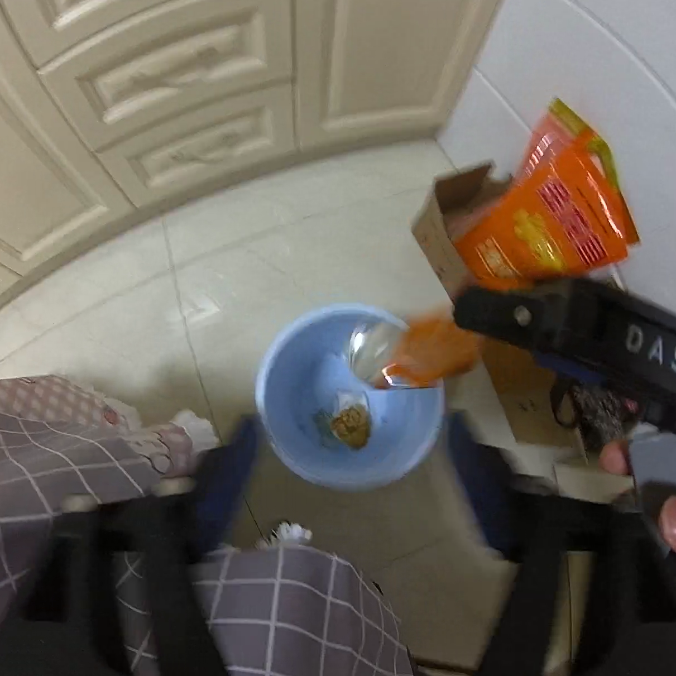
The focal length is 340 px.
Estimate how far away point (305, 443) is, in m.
0.537
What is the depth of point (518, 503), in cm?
7.9
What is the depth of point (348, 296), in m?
0.747
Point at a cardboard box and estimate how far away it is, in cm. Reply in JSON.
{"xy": [522, 384], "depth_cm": 60.5}
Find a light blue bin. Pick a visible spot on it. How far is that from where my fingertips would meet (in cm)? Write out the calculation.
Where the fingertips would meet: pixel (349, 419), depth ≈ 13.1 cm
Light blue bin: pixel (404, 431), depth ≈ 55.1 cm
Forward = object depth - fingertip depth = 55.1 - 13.1 = 42.0 cm
Right of the fingertips ≈ 9.2 cm
Down from the fingertips ≈ 13.5 cm
Straight-line distance = √(forward² + right² + down²) = √(42.0² + 9.2² + 13.5²) = 45.1 cm
